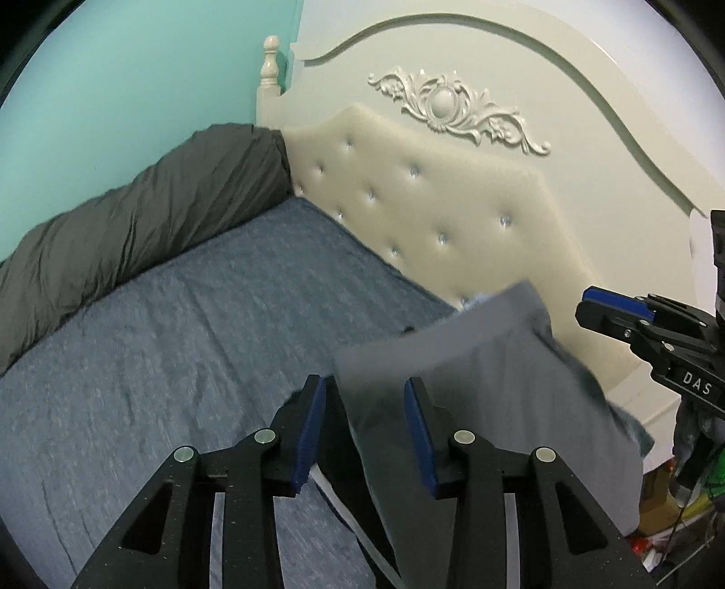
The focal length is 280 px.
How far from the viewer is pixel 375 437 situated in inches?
6.10

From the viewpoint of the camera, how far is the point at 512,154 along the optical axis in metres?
0.345

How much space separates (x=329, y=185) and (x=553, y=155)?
54.7cm

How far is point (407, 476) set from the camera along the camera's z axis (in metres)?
0.139

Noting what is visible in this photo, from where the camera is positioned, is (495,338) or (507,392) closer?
(507,392)

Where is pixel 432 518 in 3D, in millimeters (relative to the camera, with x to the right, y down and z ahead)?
(40, 118, 121)

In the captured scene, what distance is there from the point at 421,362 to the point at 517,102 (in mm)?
416

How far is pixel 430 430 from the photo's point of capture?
81 mm

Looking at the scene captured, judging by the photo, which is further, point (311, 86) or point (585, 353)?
point (311, 86)

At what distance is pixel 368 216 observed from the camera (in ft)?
2.086

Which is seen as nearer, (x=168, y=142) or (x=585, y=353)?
(x=585, y=353)

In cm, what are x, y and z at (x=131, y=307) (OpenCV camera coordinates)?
(-54.3, -0.3, 49.2)

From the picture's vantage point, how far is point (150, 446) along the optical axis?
323mm

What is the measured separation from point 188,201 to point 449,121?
60.3 cm

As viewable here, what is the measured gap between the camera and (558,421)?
0.489 feet

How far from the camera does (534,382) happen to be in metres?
0.171

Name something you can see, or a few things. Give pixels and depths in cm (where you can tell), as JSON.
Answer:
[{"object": "blue bed sheet", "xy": [172, 344], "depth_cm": 46.2}, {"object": "grey garment", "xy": [490, 385], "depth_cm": 17.3}, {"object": "dark grey rolled duvet", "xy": [135, 217], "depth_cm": 48.4}, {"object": "cream tufted headboard", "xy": [444, 217], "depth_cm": 48.9}, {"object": "teal wall", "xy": [113, 91]}]

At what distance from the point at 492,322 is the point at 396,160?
430 millimetres
